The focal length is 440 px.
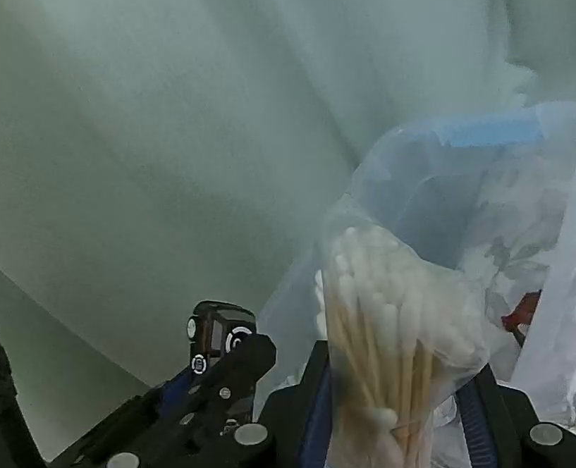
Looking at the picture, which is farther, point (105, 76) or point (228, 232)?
point (228, 232)

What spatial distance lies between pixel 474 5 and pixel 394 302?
0.379 meters

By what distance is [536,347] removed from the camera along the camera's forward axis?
17.1cm

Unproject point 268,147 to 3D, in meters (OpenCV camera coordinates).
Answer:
(-0.018, -0.073, 0.365)

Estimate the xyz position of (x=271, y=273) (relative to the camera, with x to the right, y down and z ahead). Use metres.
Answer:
(-0.015, 0.036, 0.397)

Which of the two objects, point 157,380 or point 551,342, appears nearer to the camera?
point 551,342

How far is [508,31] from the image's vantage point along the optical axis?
379 mm

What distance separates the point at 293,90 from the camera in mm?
372

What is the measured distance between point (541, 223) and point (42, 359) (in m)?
0.485

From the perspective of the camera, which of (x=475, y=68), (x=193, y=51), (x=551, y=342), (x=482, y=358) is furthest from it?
(x=475, y=68)

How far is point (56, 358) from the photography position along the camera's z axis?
0.939 feet

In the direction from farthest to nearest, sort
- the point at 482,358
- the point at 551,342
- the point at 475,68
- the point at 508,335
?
the point at 475,68, the point at 508,335, the point at 551,342, the point at 482,358

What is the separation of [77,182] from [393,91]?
0.316 meters

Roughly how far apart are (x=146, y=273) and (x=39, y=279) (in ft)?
0.291

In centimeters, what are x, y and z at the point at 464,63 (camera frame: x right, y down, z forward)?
(17.4, -17.8, 39.4)

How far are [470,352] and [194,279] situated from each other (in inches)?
11.04

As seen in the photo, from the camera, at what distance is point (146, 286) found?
0.312 metres

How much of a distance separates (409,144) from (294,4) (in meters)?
0.184

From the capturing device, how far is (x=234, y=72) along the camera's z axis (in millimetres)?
328

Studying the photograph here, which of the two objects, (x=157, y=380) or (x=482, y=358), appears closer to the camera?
(x=482, y=358)

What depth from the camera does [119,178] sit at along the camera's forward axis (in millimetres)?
309

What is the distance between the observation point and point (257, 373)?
0.623 feet

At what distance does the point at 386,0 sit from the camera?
35.3 cm
